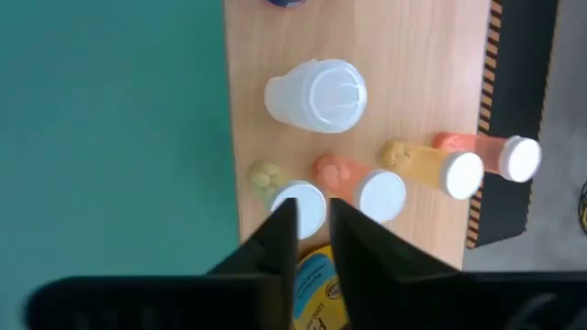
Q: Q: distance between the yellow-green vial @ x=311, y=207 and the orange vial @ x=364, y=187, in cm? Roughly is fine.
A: about 3 cm
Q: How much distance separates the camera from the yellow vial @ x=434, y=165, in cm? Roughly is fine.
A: about 17 cm
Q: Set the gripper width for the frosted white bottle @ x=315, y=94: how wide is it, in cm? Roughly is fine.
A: about 3 cm
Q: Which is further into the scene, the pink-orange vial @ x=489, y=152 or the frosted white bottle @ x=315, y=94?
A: the pink-orange vial
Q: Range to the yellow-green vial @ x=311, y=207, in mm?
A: about 131 mm
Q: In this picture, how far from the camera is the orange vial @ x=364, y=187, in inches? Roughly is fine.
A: about 5 in
